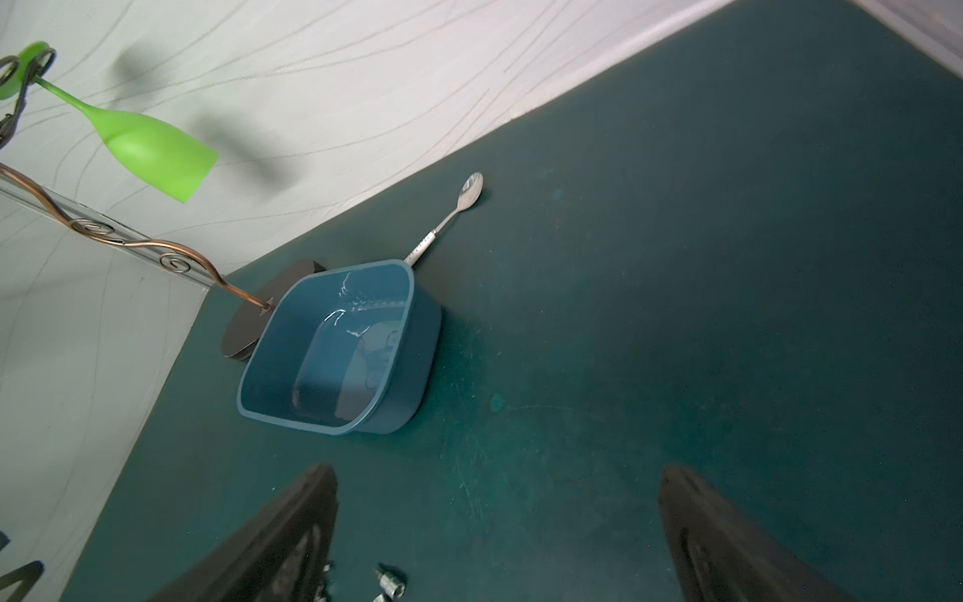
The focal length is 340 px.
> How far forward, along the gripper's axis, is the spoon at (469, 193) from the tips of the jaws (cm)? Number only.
39.2
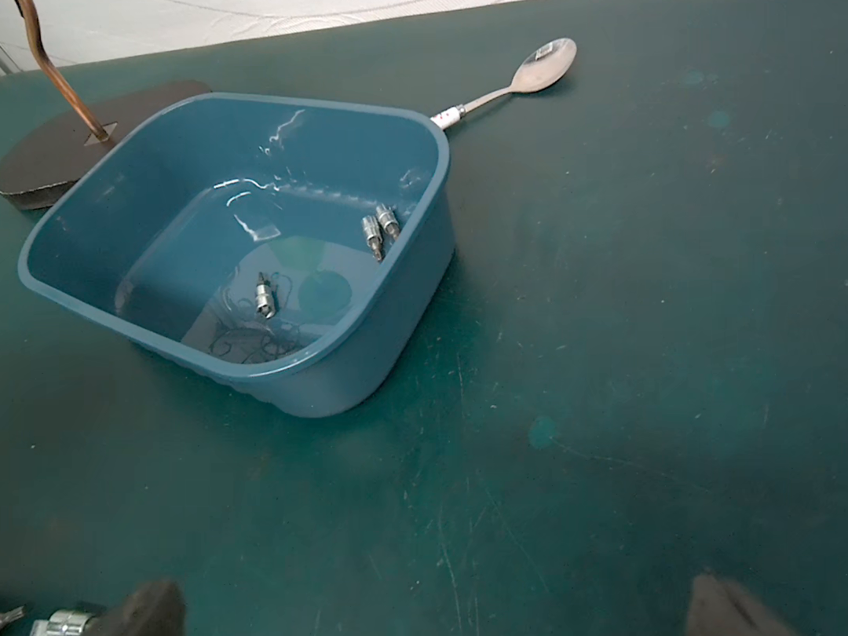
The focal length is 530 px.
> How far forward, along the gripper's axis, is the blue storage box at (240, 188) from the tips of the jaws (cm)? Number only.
32.9
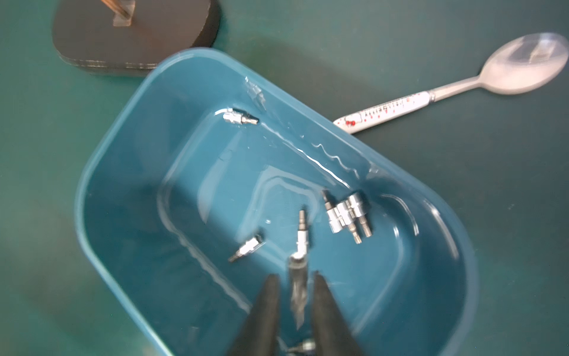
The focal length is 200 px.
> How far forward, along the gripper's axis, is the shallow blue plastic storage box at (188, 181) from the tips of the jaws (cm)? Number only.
11.6
